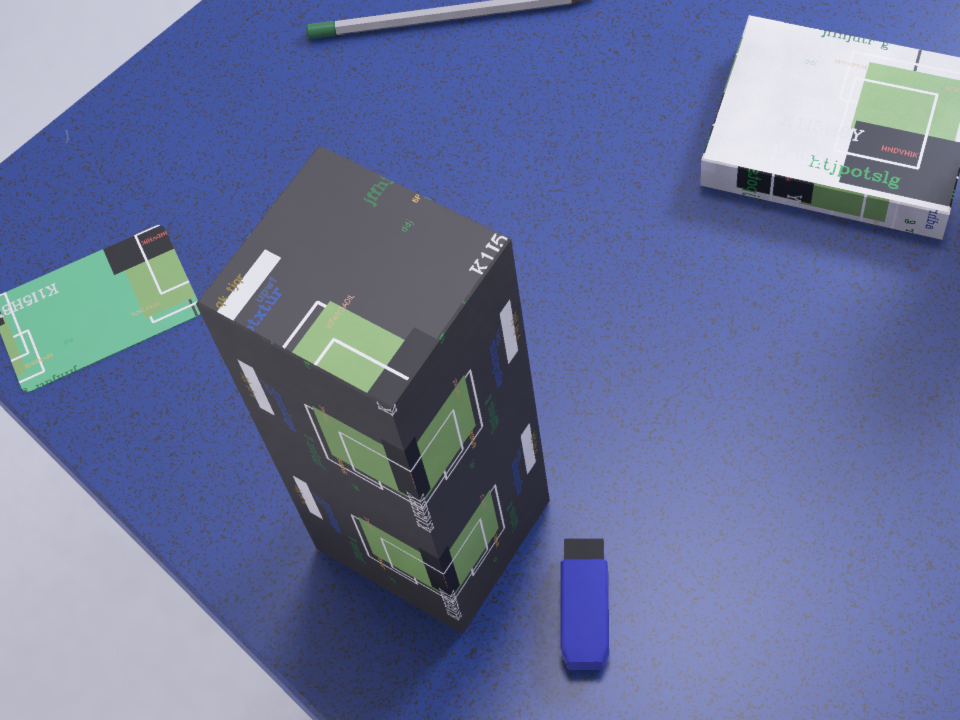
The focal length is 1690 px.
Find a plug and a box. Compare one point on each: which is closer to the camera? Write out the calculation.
Plug: at (584, 604), depth ≈ 66.0 cm
Box: at (839, 127), depth ≈ 74.3 cm
Compare the depths: 66.0 < 74.3
Closer to the camera: plug
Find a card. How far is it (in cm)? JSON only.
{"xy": [95, 308], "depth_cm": 76.1}
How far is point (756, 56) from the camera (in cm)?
76.5
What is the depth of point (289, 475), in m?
0.623
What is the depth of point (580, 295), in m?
0.741
